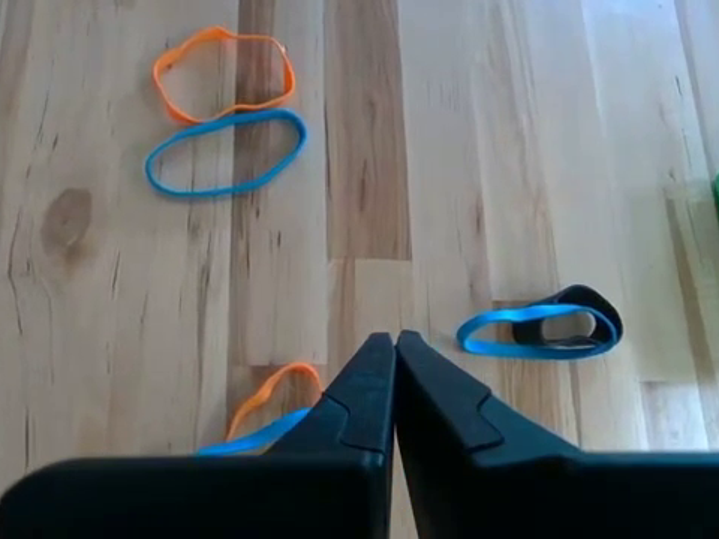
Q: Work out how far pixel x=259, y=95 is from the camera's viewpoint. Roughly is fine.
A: It's about 23 cm away.
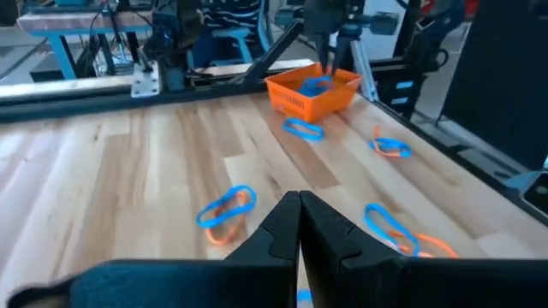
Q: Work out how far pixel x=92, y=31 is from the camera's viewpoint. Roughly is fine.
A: It's about 130 cm away.
